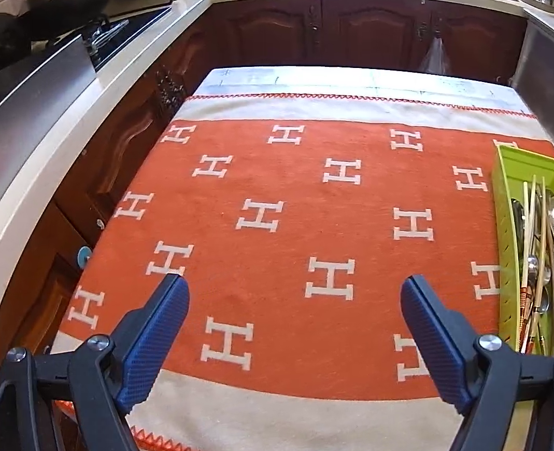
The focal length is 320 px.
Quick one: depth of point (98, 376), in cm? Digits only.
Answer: 6.7
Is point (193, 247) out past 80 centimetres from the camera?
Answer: no
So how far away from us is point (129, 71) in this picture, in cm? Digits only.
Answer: 48.6
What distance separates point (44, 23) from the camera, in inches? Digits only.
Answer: 19.2
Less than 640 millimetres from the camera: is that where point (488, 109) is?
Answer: yes
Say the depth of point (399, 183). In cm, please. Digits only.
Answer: 37.6
